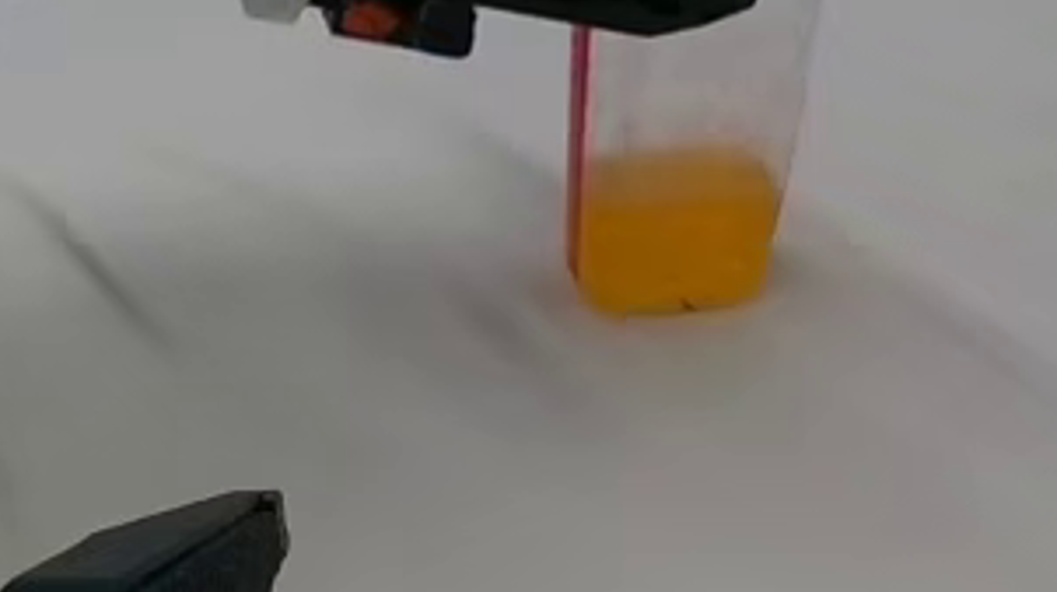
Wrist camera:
Side to side, the width of the drink near 677,225 is about 5.6 cm.
The range from the camera to the bottle near 684,120 is 35.7 cm.
The segment joining the drink near 677,225 and the bottle near 684,120 has a length of 3.0 cm.
